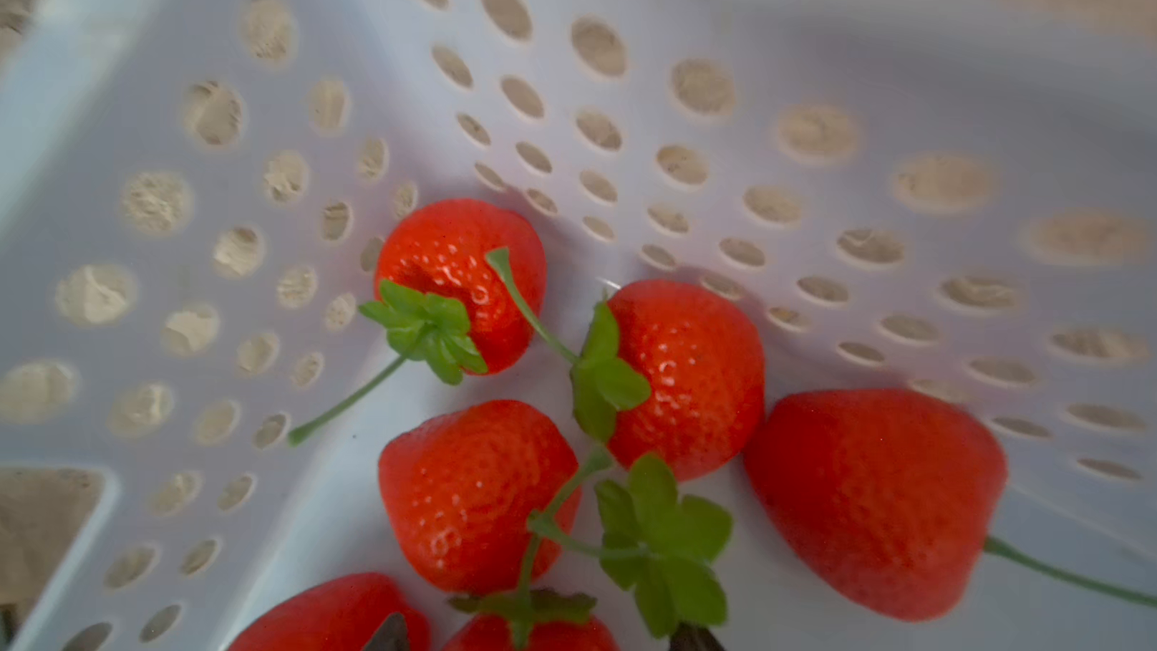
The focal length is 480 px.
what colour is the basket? white, slightly greyish
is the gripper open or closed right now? It looks open, with two dark fingertips apart at the bottom edge.
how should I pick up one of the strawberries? gently, around its body, not by the stem
Quick check: width of the strawberries at pixel (479, 494)? A rough figure will do. 0.04 meters.
How far do you reckon the strawberries at pixel (479, 494) is from the basket at pixel (107, 188)? A rough figure will do. 0.07 meters.
